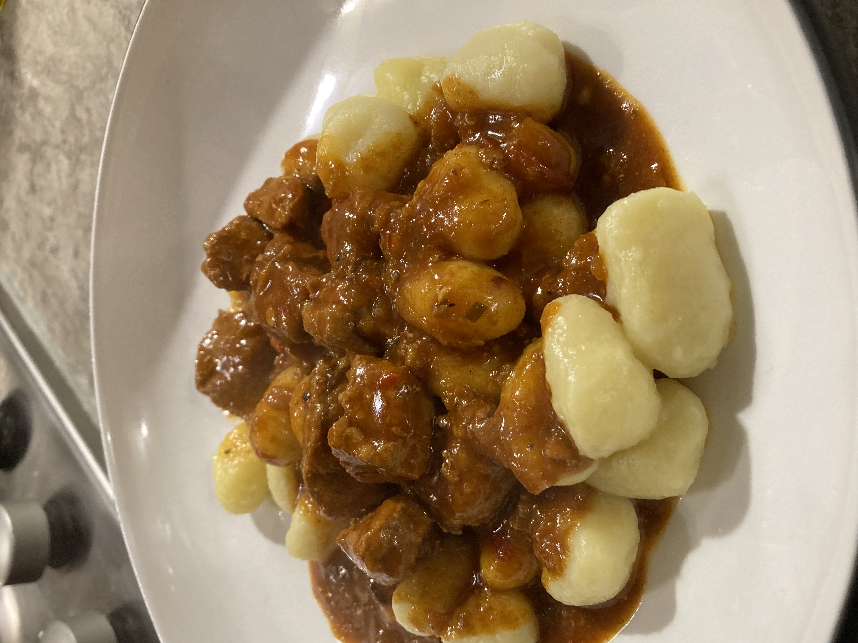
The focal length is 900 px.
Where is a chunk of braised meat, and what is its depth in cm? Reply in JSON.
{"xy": [316, 449], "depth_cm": 24.5}
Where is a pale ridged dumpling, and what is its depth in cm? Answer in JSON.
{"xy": [667, 280], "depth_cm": 20.1}
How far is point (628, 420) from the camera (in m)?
0.204
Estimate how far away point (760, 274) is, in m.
0.195
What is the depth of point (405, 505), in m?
0.242
